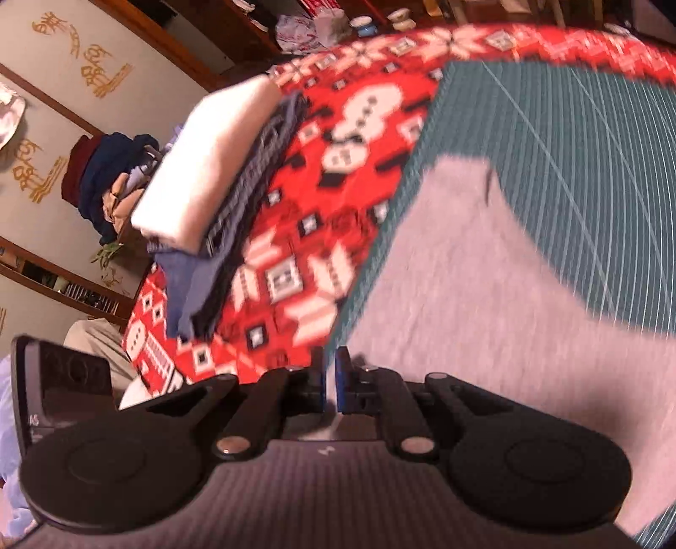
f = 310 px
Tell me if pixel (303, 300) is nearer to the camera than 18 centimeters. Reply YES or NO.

NO

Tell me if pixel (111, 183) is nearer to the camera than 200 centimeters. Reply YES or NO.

YES

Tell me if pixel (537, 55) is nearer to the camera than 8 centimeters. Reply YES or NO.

NO

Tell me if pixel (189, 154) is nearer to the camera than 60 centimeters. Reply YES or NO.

YES

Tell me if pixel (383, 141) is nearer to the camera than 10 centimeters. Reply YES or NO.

NO

